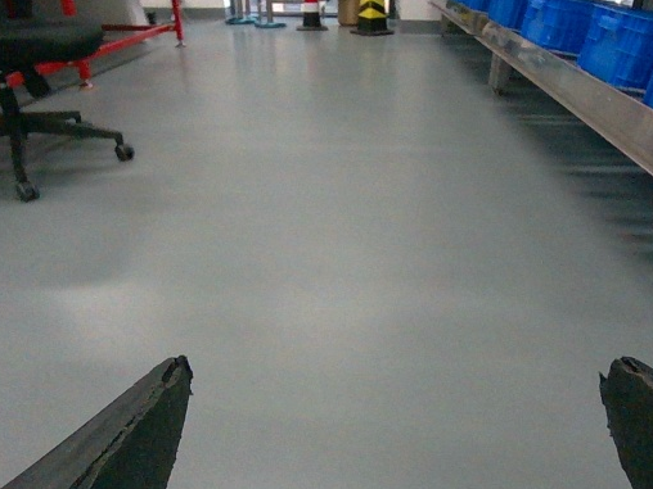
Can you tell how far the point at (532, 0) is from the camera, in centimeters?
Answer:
169
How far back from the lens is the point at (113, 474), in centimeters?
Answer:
8
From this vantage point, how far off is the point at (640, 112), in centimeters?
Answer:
102
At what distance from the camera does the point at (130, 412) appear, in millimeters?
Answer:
83
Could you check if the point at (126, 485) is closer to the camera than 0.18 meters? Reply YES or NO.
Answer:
YES.
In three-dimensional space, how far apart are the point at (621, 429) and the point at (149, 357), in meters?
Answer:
0.95
